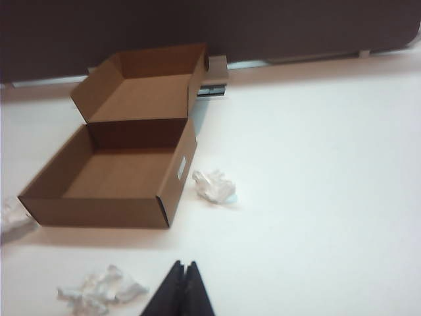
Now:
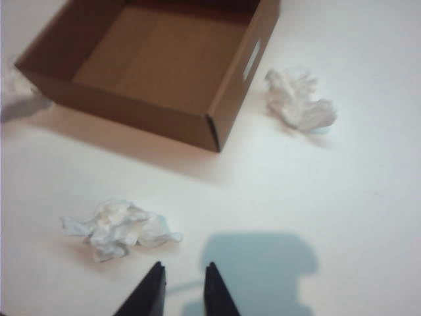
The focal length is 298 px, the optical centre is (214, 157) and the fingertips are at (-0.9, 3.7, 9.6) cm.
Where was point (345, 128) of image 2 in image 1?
[246, 196]
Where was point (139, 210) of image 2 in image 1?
[116, 268]
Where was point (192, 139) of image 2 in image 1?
[149, 222]
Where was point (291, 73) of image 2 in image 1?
[206, 170]
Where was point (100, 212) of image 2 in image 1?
[87, 280]
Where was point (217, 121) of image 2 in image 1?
[164, 202]
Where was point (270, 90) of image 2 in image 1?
[196, 183]
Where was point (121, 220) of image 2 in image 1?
[104, 277]
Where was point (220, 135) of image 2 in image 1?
[167, 213]
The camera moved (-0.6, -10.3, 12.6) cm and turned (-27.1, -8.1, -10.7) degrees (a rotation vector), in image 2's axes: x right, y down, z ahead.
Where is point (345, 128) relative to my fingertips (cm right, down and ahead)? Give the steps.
Match in image 1: (246, 196)
Lens distortion: small
With the camera's turn undone = (246, 196) rotated by (27.1, 8.1, 10.7) degrees = (298, 61)
Parallax in y = 61 - 128 = -67 px
Pixels from centre = 61 - 157 = -96 px
Depth = (focal length * move down - pixels from centre * move ahead) / parallax = (298 * (-10.3) - (-96) * 12.6) / (-67) = (-3069.4 - (-1209.6)) / (-67) = -1859.8 / (-67) = 27.8 cm
Right of the camera = (x - centre x) * depth / focal length = (345 - 214) * 27.8 / 298 = 12.2 cm
Down from the camera = (y - centre y) * depth / focal length = (128 - 157) * 27.8 / 298 = -2.7 cm
From the fingertips = (right, down, depth) - fingertips = (12.2, -2.7, 27.8) - (-0.9, 3.7, 9.6) = (13.1, -6.4, 18.2) cm
Would the fingertips close on that exact spot? no
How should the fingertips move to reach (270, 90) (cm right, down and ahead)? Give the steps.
Match in image 1: (196, 183)
Lens distortion: small
With the camera's turn undone = (196, 183) rotated by (27.1, 8.1, 10.7) degrees = (248, 36)
Parallax in y = 36 - 90 = -54 px
Pixels from centre = 36 - 157 = -121 px
Depth = (focal length * move down - pixels from centre * move ahead) / parallax = (298 * (-10.3) - (-121) * 12.6) / (-54) = (-3069.4 - (-1524.6)) / (-54) = -1544.8 / (-54) = 28.6 cm
Right of the camera = (x - centre x) * depth / focal length = (270 - 214) * 28.6 / 298 = 5.4 cm
Down from the camera = (y - centre y) * depth / focal length = (90 - 157) * 28.6 / 298 = -6.4 cm
From the fingertips = (right, down, depth) - fingertips = (5.4, -6.4, 28.6) - (-0.9, 3.7, 9.6) = (6.3, -10.1, 19.0) cm
Would the fingertips close on that exact spot? no
